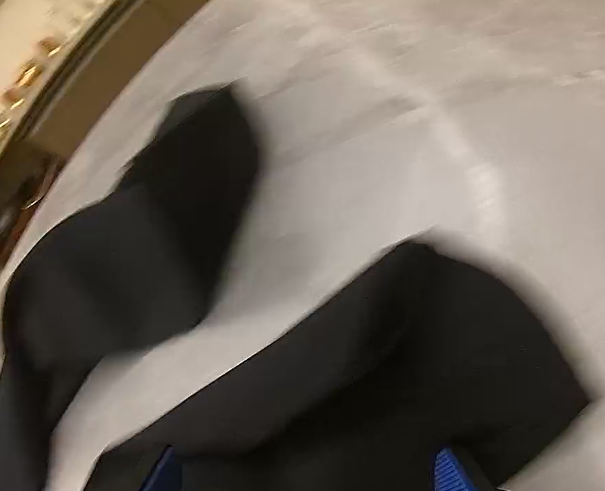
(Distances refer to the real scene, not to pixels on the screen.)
A straight line from point (449, 402) to point (594, 305) would be 5.8 cm long.
A straight line from point (225, 341) to point (237, 485) would be 7.1 cm long.
A straight line from point (430, 177) to point (585, 397) would be 10.4 cm long.
Of the pair point (430, 177) and point (11, 178), the one farther out is point (11, 178).
From the viewpoint of this photo, point (594, 305) is 11.3 cm away.
The depth of point (585, 397) is 10.3 cm.
Relative to the camera, point (449, 402) sits at a depth of 12.2 cm.
